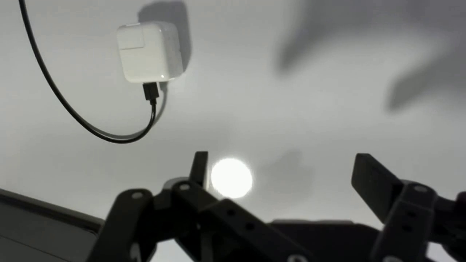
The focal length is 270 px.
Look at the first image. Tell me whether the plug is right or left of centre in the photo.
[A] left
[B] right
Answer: [A] left
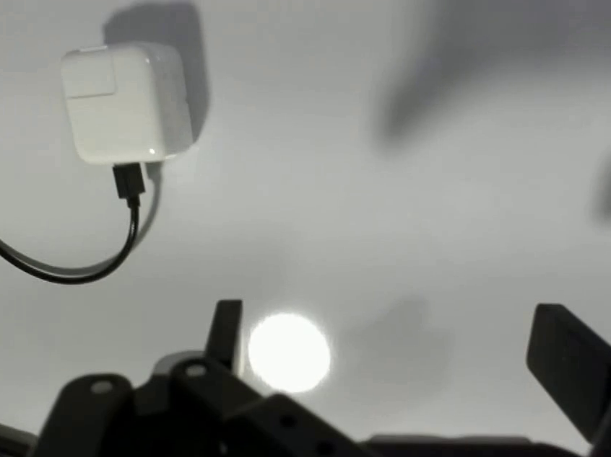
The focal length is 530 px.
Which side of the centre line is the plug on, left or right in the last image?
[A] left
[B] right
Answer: [A] left
